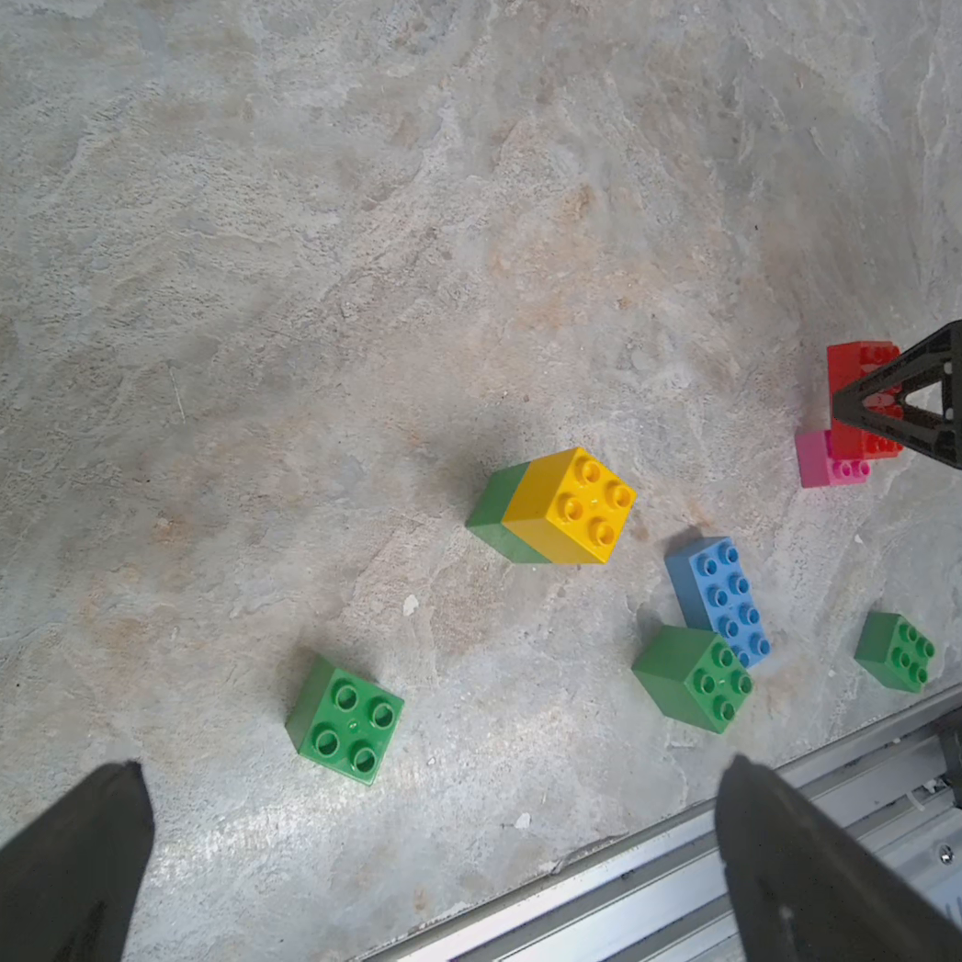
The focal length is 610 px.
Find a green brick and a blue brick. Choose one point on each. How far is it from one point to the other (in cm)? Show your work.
Green brick: at (345, 715), depth ≈ 22.9 cm
Blue brick: at (713, 588), depth ≈ 31.7 cm
Offset across the image ≈ 17.8 cm
Depth offset = 31.7 − 22.9 = 8.8 cm
Straight-line distance = √(offset across the image² + depth offset²) = √(17.8² + 8.8²) = 19.9 cm
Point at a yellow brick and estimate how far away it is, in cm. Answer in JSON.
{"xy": [572, 500], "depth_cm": 23.1}
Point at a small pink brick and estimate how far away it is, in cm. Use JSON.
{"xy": [823, 473], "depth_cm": 36.5}
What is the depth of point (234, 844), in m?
0.24
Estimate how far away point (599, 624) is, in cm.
31.4
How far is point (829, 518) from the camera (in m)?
0.38
